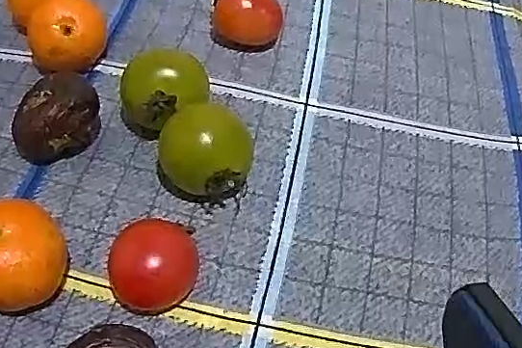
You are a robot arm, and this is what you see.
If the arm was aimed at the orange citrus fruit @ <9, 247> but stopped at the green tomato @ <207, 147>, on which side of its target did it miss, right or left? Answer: right
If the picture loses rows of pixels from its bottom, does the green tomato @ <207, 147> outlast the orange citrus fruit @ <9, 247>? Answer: yes
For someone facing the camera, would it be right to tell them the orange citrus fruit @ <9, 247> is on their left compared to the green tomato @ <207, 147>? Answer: no
